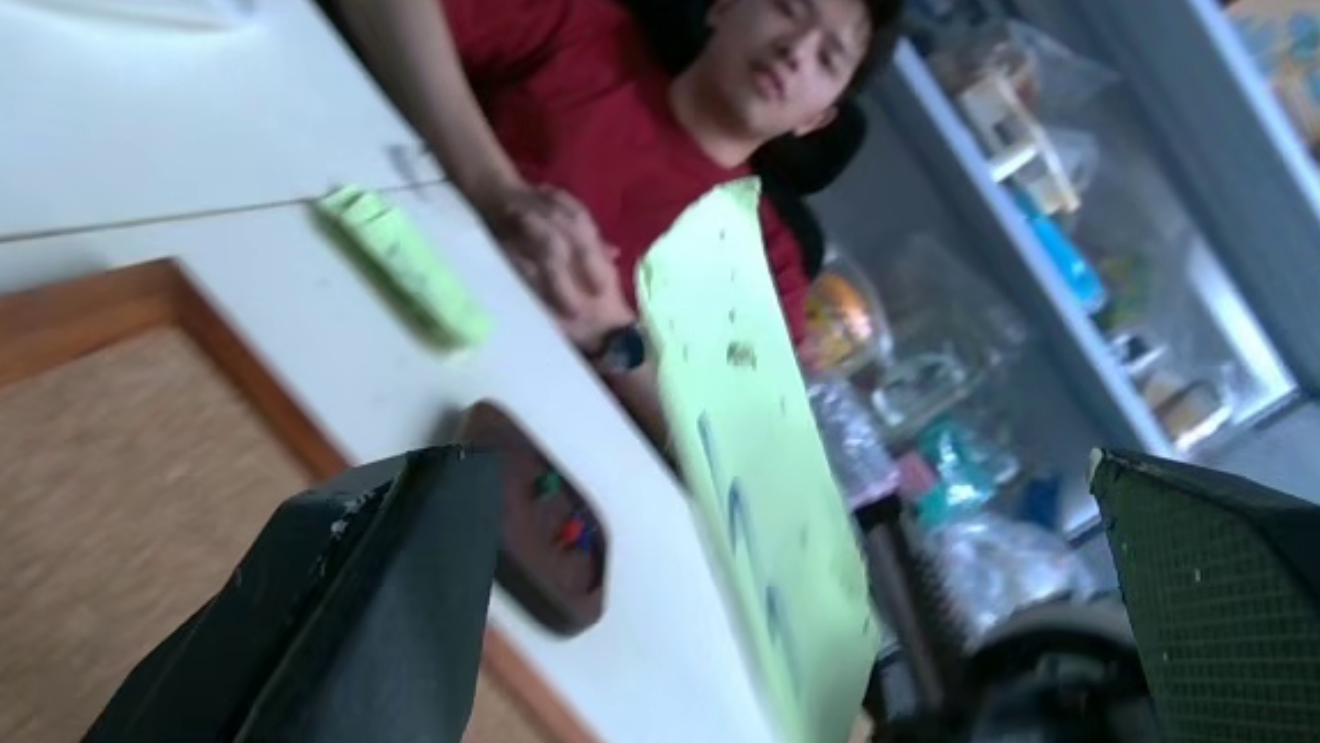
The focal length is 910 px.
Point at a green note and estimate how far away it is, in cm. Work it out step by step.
Pixel: (380, 235)
Edge pixels: (343, 190), (469, 345)
Size in pixels = sqrt((469 - 343)**2 + (345 - 190)**2) = 200 px
Physical size ~ 9.5 cm
Depth = focal length * physical size / size in pixels = 910 * 9.5 / 200 = 43.2 cm
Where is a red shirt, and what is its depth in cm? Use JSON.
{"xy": [569, 81], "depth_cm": 89.1}
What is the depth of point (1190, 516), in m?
0.084
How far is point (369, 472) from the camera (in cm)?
8.3
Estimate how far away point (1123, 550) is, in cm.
10.1
